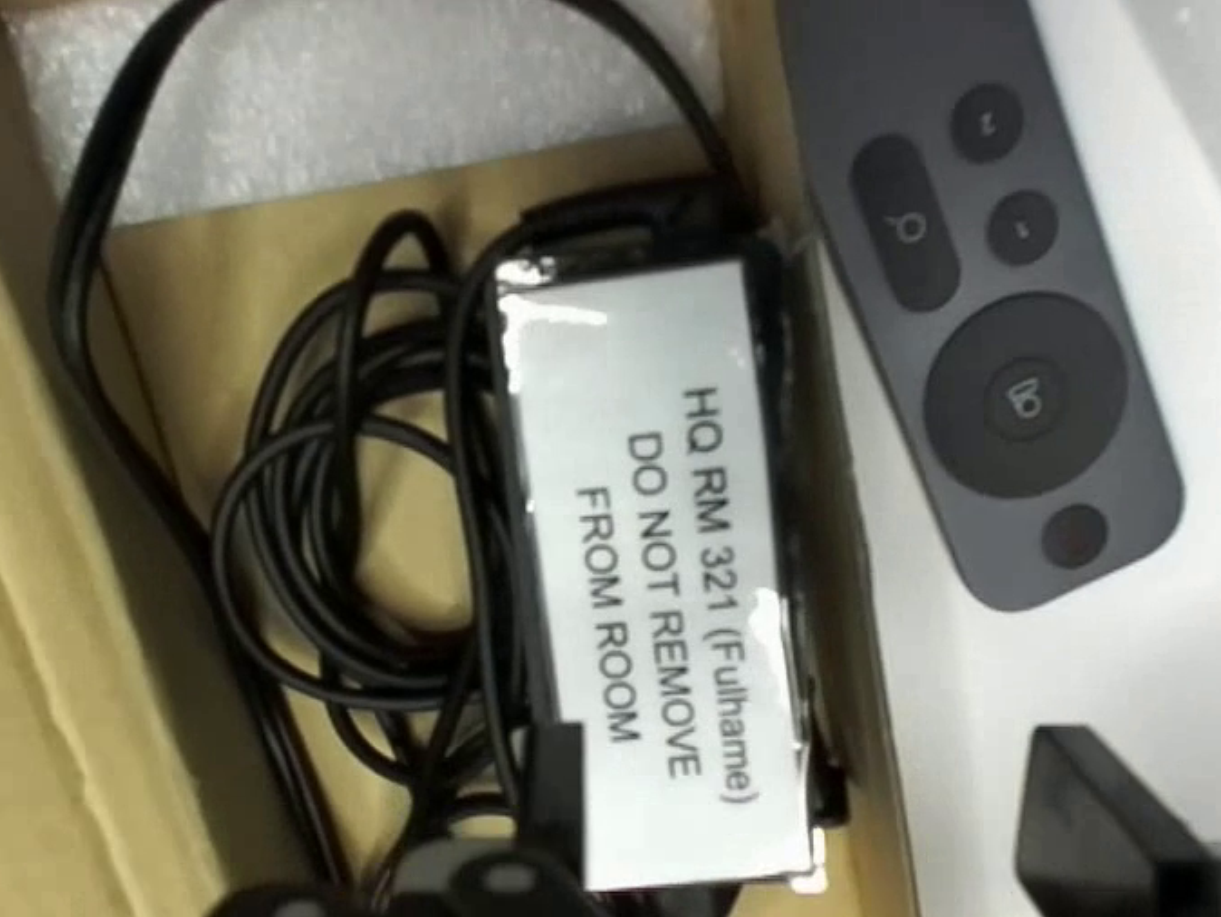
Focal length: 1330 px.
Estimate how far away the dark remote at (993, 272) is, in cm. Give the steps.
Real size: about 4.6 cm
Edges: (857, 316), (1100, 238)
Size in the image = sqrt((1100 - 857)^2 + (316 - 238)^2) = 255 px
Distance = focal length * real size / size in the image = 1330 * 4.6 / 255 = 24.0 cm
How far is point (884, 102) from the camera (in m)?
0.23
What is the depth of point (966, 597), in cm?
26.9
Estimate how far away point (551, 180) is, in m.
0.23
